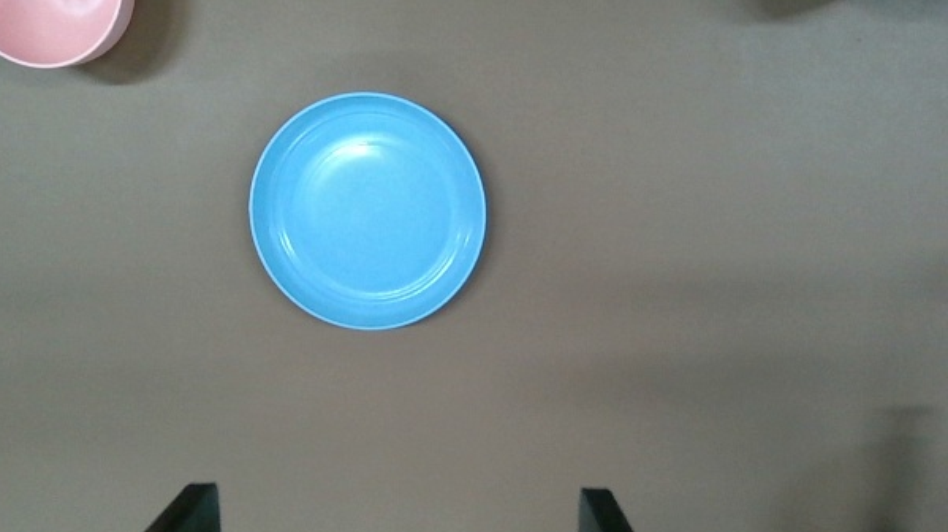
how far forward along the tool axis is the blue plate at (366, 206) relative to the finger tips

~38cm.

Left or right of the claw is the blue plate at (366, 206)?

Left.

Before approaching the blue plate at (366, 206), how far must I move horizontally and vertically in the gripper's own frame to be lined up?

Left: 5cm and up: 8cm.

